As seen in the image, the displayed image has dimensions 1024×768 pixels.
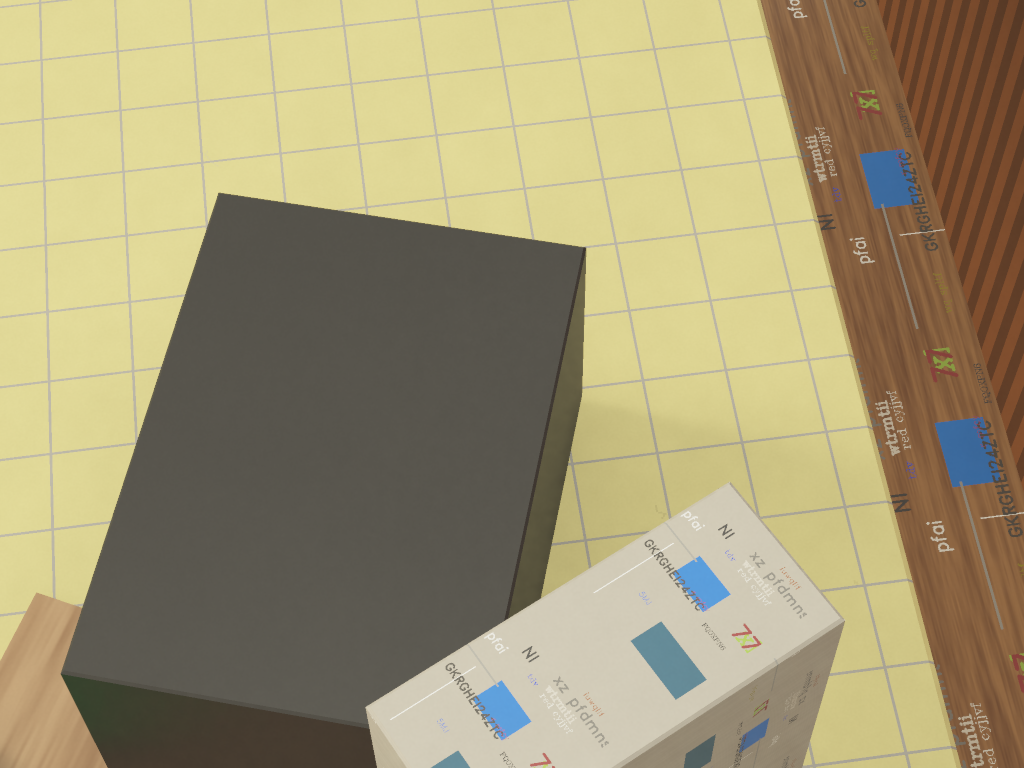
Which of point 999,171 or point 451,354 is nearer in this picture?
point 451,354

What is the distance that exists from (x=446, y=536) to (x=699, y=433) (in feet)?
0.470

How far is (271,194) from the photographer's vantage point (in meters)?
0.730

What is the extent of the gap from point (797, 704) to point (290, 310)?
20.7 centimetres

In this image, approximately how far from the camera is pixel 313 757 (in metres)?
0.559

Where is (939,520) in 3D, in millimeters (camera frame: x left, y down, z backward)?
(-324, 103, -1574)

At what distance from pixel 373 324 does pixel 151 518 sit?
0.280 ft

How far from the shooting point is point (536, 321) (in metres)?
0.596

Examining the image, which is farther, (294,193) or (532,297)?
(294,193)

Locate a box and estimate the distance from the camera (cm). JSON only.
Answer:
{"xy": [328, 483], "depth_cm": 56.9}

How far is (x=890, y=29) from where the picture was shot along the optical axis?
180.8cm

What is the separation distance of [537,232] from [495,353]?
13.7cm

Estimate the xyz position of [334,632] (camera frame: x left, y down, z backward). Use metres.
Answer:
(0.047, 0.065, -0.546)

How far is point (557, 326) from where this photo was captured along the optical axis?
0.595m

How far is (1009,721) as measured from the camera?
149.0 centimetres

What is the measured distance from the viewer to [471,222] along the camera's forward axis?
72.2 centimetres

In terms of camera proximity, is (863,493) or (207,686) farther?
(863,493)

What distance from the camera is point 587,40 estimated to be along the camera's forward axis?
0.764m
